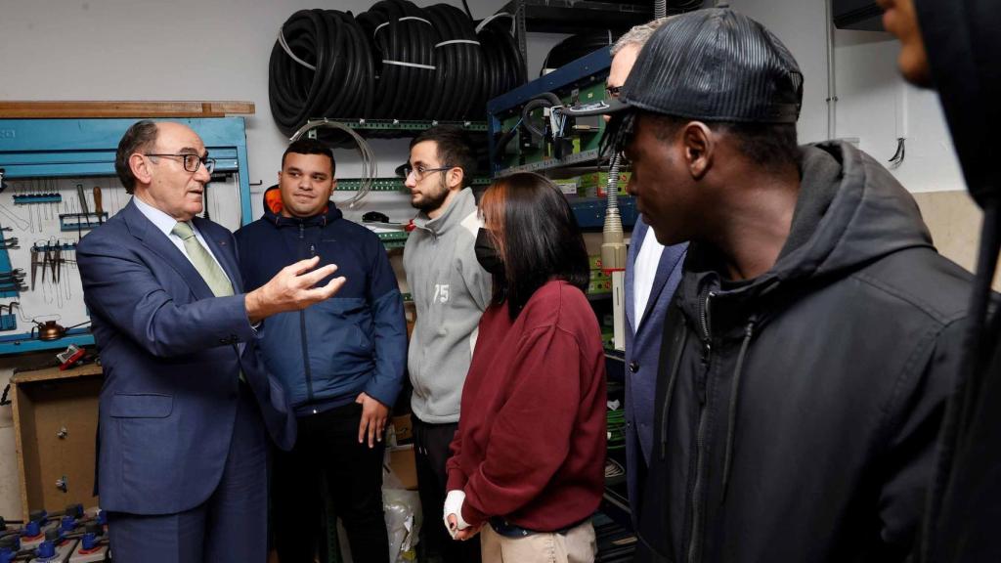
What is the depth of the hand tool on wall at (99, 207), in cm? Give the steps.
Edges: (95, 186), (100, 223)
Real span ~ 19.3 cm
Span in pixels = sqrt((100 - 95)**2 + (223 - 186)**2) = 37 px
Focal length ~ 640 px
Distance = focal length * real span / span in pixels = 640 * 19.3 / 37 = 333.8 cm
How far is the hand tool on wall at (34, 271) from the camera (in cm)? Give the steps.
Edges: (34, 246), (33, 290)
Real span ~ 22.5 cm
Span in pixels = sqrt((34 - 33)**2 + (290 - 246)**2) = 44 px
Distance = focal length * real span / span in pixels = 640 * 22.5 / 44 = 327.3 cm
